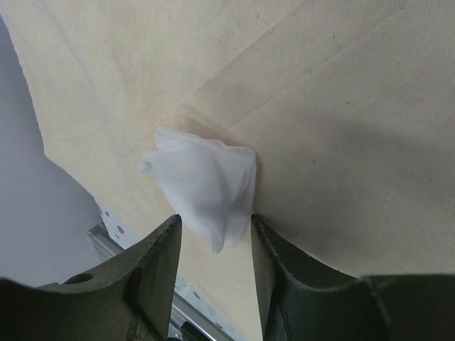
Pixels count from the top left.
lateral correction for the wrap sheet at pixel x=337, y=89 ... Right
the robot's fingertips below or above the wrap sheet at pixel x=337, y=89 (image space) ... Below
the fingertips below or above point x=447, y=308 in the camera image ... Above
